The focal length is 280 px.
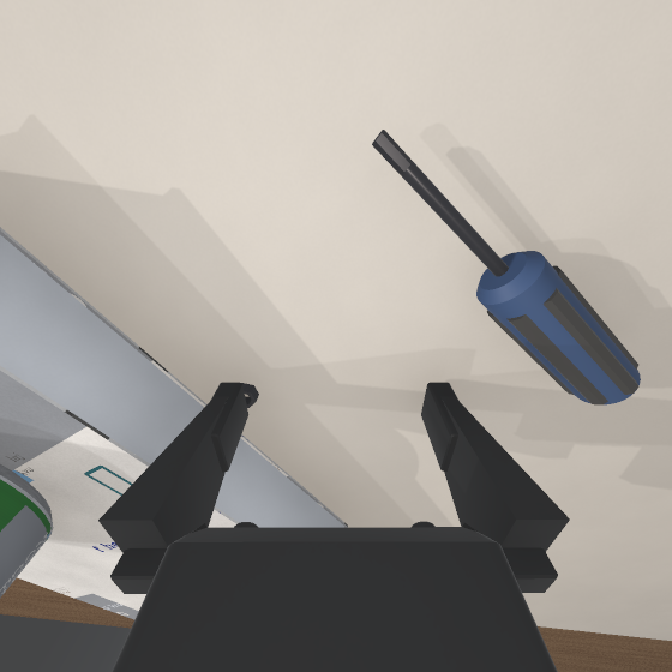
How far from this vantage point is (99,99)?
0.074m

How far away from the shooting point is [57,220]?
0.091 m

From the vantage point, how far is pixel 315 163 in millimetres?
79

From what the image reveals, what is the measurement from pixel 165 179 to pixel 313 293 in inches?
2.18

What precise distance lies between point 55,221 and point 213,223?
2.04 inches

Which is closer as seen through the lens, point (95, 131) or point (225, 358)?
point (95, 131)

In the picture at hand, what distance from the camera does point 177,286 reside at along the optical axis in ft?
0.331

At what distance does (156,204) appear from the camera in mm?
87

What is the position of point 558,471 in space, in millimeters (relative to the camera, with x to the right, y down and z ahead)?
(116, 70, 146)

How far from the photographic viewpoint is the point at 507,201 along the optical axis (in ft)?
0.267

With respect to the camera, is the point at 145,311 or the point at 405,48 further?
the point at 145,311

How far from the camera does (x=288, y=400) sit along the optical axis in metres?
0.128

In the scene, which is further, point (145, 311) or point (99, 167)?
point (145, 311)

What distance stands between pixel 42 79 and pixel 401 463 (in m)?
0.190

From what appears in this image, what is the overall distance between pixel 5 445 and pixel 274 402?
92 millimetres

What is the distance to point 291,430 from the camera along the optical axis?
0.139m

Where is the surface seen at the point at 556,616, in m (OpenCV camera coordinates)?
(0.201, 0.256, 0.256)
